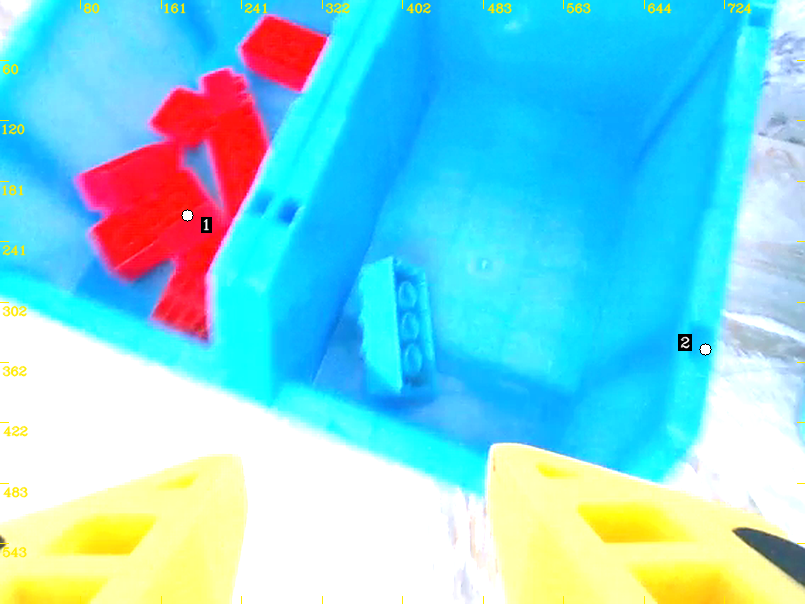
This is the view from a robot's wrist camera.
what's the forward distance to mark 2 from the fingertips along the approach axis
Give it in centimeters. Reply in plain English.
7.2 centimetres from the fingertips.
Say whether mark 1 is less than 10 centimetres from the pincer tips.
no
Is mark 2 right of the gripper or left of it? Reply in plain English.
right
